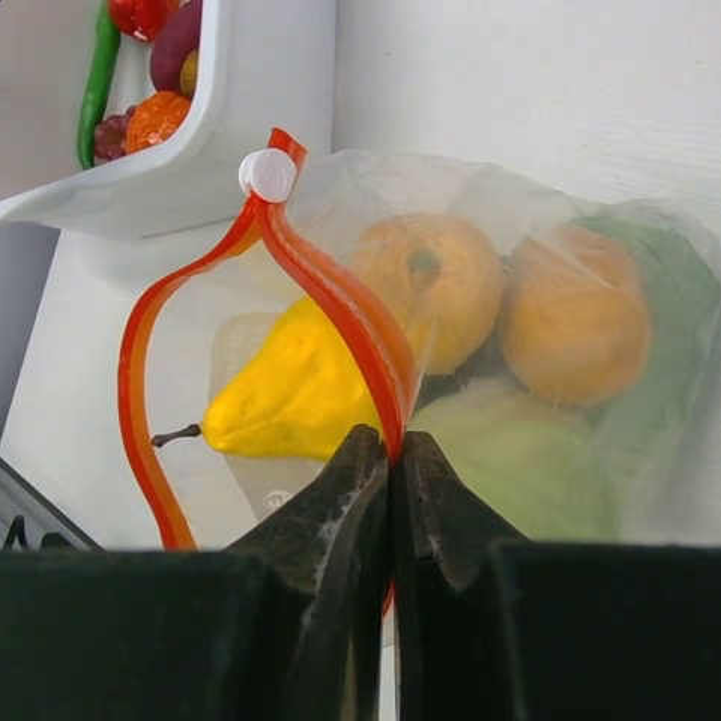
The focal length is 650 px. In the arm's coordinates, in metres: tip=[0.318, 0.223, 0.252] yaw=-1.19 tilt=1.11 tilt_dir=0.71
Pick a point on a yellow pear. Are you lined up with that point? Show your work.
Yellow pear: at (296, 395)
Where the gripper would land, going straight down: (630, 444)
Error right in the image: about -0.086 m
Error up in the image: about 0.017 m
Image right, in the arm's axes = (cos(yaw), sin(yaw)) = (cos(-1.19), sin(-1.19)) = (0.372, -0.928)
Image up, in the arm's axes = (-sin(yaw), cos(yaw)) = (0.928, 0.372)
Move = error right * image right + error up * image up = -0.086 * (0.372, -0.928) + 0.017 * (0.928, 0.372) = (-0.016, 0.086) m
Goal = tip + move = (0.318, 0.223) + (-0.016, 0.086) = (0.302, 0.309) m
Length of the move = sqrt((-0.016)^2 + 0.086^2) = 0.087 m
Lined up (within 0.02 m)? 0.087 >= 0.02, so no
